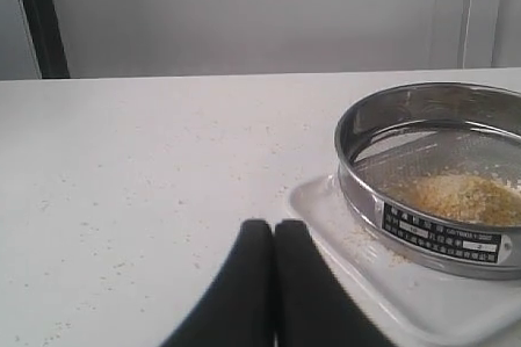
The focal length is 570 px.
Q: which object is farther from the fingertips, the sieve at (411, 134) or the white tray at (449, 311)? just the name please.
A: sieve
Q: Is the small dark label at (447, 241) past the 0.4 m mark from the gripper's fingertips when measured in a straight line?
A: no
